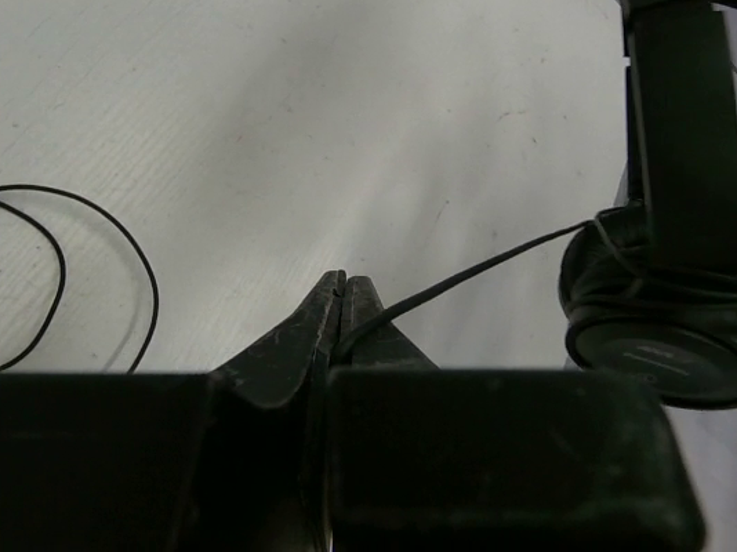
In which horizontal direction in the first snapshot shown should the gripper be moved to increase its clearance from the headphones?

left

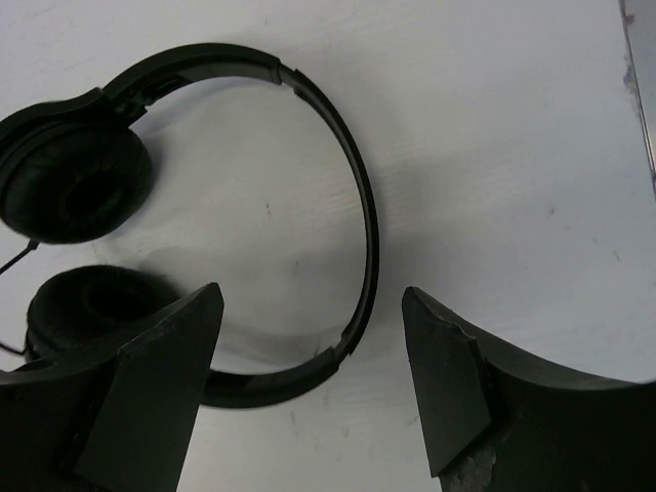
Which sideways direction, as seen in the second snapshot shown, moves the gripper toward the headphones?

left

